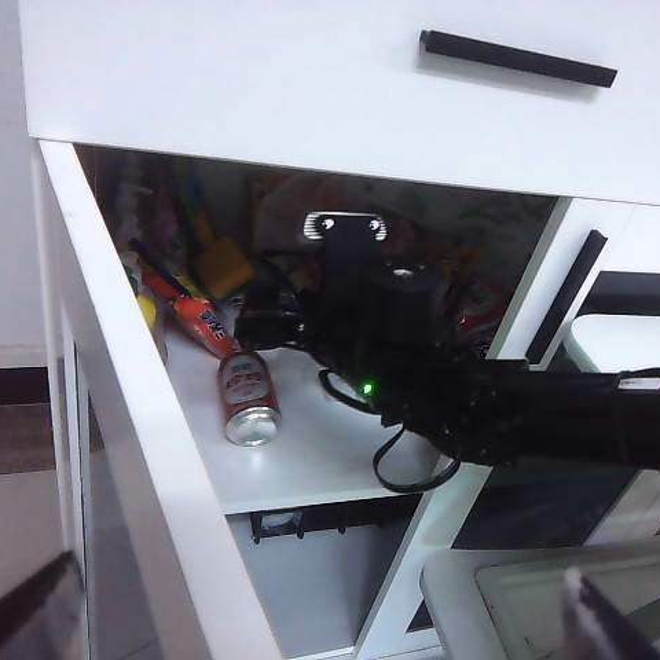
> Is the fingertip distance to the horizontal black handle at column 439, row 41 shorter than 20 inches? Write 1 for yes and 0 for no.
1
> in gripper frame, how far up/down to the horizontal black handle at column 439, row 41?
up 1.9 inches
